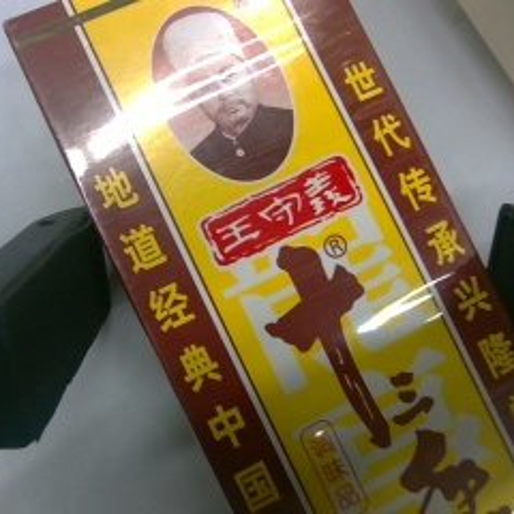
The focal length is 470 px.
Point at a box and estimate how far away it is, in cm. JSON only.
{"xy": [356, 386], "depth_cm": 7.9}
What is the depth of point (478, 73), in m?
0.113
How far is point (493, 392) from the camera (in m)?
0.081
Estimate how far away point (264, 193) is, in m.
0.081
